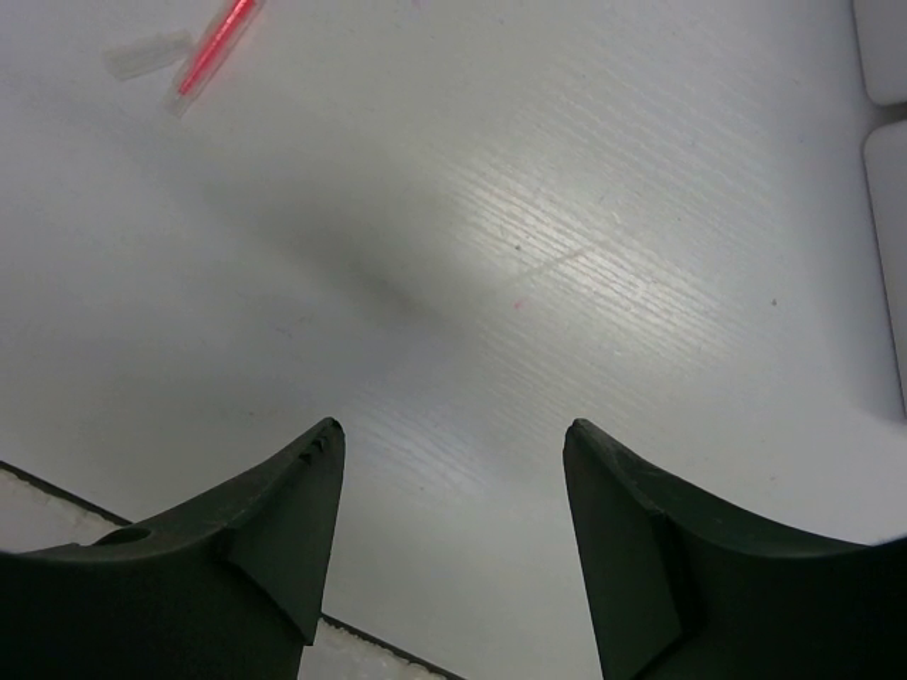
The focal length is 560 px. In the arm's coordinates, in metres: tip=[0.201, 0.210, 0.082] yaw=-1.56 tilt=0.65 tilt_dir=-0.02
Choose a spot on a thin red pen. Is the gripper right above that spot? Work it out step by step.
Thin red pen: pixel (217, 43)
Going straight down, the gripper lands at: (449, 354)
Offset right in the image: about -0.089 m
Offset up in the image: about 0.126 m
Image right, in the arm's axes = (cos(yaw), sin(yaw)) = (cos(-1.56), sin(-1.56)) = (0.011, -1.000)
Image up, in the arm's axes = (-sin(yaw), cos(yaw)) = (1.000, 0.011)
Move = offset right * image right + offset up * image up = -0.089 * (0.011, -1.000) + 0.126 * (1.000, 0.011) = (0.125, 0.090) m
New position = tip + move = (0.201, 0.210) + (0.125, 0.090) = (0.326, 0.300) m
Distance to move = sqrt(0.125^2 + 0.090^2) = 0.154 m
Lined up (within 0.02 m)? 0.154 >= 0.02, so no
